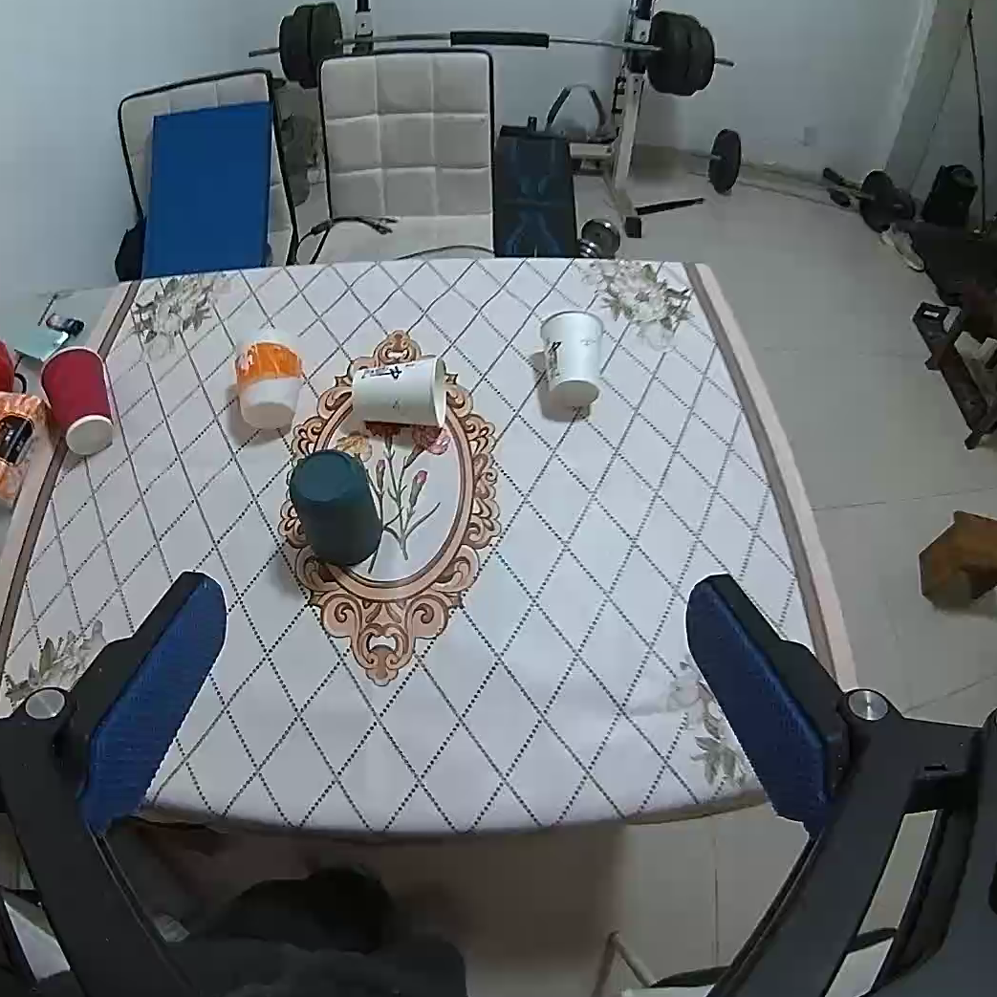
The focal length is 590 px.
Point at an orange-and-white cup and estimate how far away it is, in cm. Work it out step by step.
Position in the image: (269, 370)
Edges: (269, 326), (269, 428)
Apparent span = 428 - 326 = 102 px
True span ≈ 11.2 cm
Depth = focal length * true span / apparent span = 590 * 11.2 / 102 = 64.8 cm
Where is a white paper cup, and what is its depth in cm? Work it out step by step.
Position in the image: (572, 335)
Edges: (572, 311), (572, 407)
Apparent span = 407 - 311 = 96 px
True span ≈ 10.7 cm
Depth = focal length * true span / apparent span = 590 * 10.7 / 96 = 65.8 cm
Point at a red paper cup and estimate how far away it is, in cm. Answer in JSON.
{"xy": [77, 391], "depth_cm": 58.5}
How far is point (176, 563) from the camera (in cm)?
53.1
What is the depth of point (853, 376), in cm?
165.2
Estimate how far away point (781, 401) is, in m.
1.588
